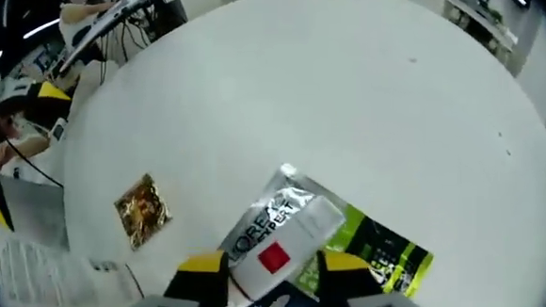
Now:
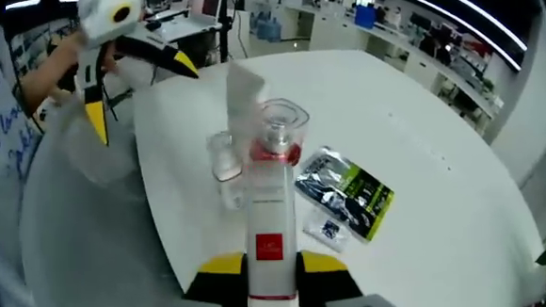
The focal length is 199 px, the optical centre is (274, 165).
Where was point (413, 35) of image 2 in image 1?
out of view
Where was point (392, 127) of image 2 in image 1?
[422, 84]
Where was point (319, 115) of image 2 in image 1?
[279, 86]
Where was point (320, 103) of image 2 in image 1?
[284, 59]
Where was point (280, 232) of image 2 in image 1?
moved
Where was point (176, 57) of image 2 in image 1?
moved
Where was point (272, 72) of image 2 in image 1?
[212, 31]
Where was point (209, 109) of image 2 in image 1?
[118, 129]
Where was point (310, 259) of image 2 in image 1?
on the gripper
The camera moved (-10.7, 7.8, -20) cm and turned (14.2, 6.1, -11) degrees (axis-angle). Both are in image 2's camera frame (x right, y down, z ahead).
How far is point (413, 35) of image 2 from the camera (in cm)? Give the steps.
Match in image 1: out of view, so can't triangulate
Depth ≈ 286.3 cm
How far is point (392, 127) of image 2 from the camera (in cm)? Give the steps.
Match in image 1: (422, 84)
Lens distortion: too large to triangulate
Depth ≈ 43.8 cm
